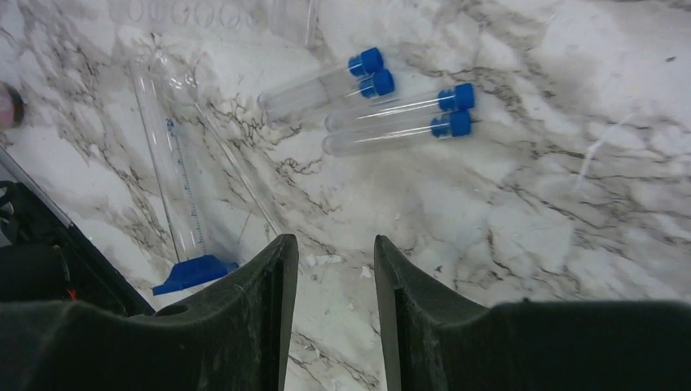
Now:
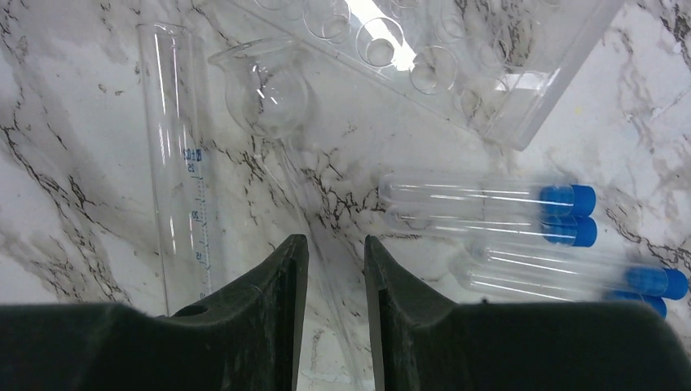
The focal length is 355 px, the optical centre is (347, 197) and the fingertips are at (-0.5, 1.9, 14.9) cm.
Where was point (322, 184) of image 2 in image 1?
[238, 119]
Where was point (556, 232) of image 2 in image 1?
[363, 87]
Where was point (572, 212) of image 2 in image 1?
[365, 68]
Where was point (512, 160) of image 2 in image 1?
[331, 54]
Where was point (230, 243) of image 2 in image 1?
[205, 178]
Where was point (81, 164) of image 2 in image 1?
[133, 157]
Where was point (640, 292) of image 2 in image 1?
[446, 109]
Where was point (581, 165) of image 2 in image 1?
[375, 37]
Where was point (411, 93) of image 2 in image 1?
[261, 41]
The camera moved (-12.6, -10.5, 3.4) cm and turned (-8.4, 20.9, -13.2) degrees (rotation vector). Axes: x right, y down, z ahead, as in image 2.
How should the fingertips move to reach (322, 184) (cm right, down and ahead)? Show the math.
Match in image 1: (238, 119)
Lens distortion: small
With the camera's turn undone = (238, 119) rotated by (8.4, -20.9, 13.2) degrees = (95, -8)
Disparity in x = 95 - 322 = -227 px
Pixels from centre = 95 - 347 = -252 px
Depth = (focal length * move right - pixels from centre * move ahead) / disparity = (355 * (-12.6) - (-252) * 3.4) / (-227) = (-4473 - (-856.8)) / (-227) = -3616.2 / (-227) = 15.9 cm
Right of the camera = (x - centre x) * depth / focal length = (322 - 347) * 15.9 / 355 = -1.1 cm
Down from the camera = (y - centre y) * depth / focal length = (184 - 197) * 15.9 / 355 = -0.6 cm
From the fingertips = (right, down, depth) - fingertips = (-1.1, -0.6, 15.9) - (-0.5, 1.9, 14.9) = (-0.6, -2.5, 1.0) cm
Between the fingers? no
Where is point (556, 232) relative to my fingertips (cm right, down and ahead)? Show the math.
Match in image 1: (363, 87)
Lens distortion: small
With the camera's turn undone = (363, 87) rotated by (8.4, -20.9, 13.2) degrees = (262, 13)
Disparity in x = 262 - 556 = -294 px
Pixels from centre = 262 - 347 = -85 px
Depth = (focal length * move right - pixels from centre * move ahead) / disparity = (355 * (-12.6) - (-85) * 3.4) / (-294) = (-4473 - (-289)) / (-294) = -4184 / (-294) = 14.2 cm
Right of the camera = (x - centre x) * depth / focal length = (556 - 347) * 14.2 / 355 = 8.4 cm
Down from the camera = (y - centre y) * depth / focal length = (232 - 197) * 14.2 / 355 = 1.4 cm
From the fingertips = (right, down, depth) - fingertips = (8.4, 1.4, 14.2) - (-0.5, 1.9, 14.9) = (8.9, -0.5, -0.7) cm
Between the fingers? no
